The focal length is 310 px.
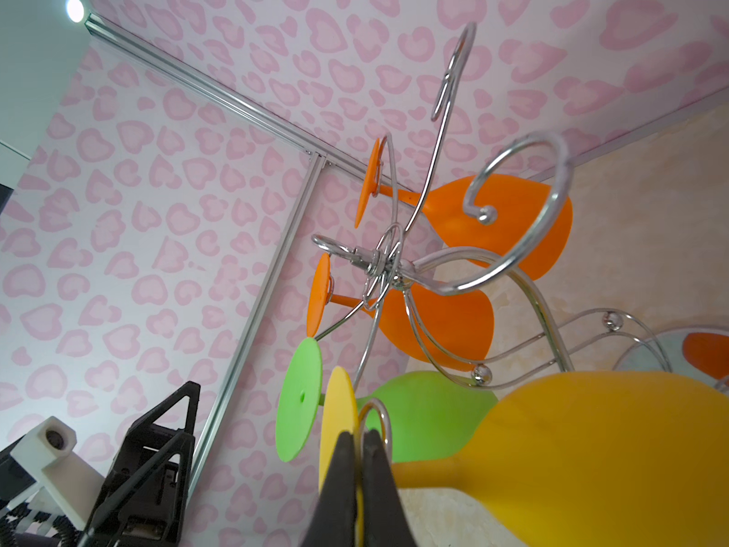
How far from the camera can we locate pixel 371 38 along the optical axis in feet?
1.608

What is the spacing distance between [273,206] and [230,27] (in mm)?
346

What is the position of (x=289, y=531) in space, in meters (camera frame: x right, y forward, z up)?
(-0.189, 0.746, -0.598)

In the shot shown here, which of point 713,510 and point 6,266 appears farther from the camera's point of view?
point 6,266

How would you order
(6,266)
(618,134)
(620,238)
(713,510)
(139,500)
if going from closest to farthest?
1. (713,510)
2. (139,500)
3. (620,238)
4. (618,134)
5. (6,266)

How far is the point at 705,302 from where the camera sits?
30.6 centimetres

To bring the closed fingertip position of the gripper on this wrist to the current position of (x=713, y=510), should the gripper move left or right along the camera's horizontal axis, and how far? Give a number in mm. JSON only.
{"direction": "right", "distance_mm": 92}

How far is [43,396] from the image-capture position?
24.04 inches

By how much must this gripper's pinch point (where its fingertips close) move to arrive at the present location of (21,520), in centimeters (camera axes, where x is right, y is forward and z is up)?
(-28.5, 15.1, -14.3)

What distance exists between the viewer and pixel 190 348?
702 mm

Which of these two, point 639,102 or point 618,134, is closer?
point 639,102

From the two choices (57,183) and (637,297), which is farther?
(57,183)

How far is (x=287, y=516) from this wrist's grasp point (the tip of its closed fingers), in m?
0.852

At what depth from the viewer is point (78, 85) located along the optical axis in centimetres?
66.1

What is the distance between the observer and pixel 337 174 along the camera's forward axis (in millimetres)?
838

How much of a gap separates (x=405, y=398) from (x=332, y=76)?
1.903ft

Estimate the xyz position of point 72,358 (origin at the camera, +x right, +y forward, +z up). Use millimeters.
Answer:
(-627, 631, -169)

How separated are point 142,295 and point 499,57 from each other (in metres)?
0.811

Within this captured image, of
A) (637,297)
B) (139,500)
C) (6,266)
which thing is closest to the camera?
(139,500)

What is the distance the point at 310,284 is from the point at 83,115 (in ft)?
2.033

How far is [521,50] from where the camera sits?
1.395 feet

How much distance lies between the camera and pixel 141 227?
27.08 inches

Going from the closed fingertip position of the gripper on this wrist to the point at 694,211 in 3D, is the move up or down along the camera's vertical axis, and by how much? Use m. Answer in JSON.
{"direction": "up", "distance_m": 0.114}

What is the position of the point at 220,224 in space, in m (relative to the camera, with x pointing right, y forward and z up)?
(-0.355, 0.739, 0.111)

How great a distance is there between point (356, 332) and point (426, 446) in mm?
618

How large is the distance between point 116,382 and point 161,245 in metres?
0.297

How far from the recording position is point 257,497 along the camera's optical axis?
0.729 meters
